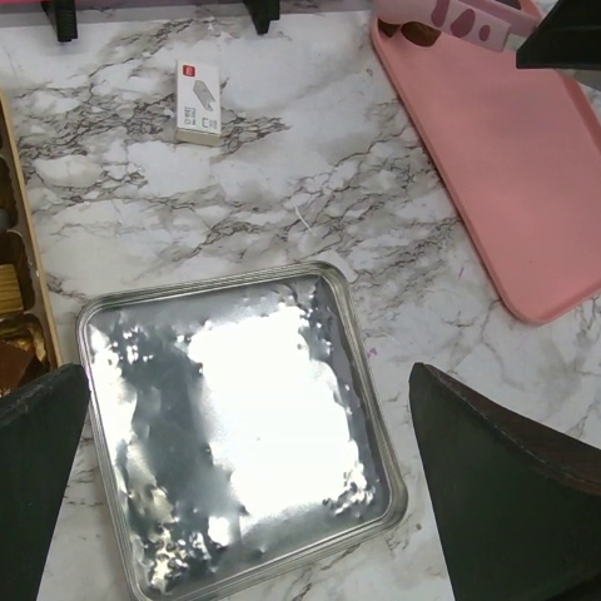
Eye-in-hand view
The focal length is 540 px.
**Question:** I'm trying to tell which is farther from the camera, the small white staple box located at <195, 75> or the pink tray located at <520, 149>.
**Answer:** The pink tray.

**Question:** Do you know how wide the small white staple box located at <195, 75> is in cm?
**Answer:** About 3 centimetres.

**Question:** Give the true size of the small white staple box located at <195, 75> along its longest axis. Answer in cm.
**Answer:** About 6 centimetres.

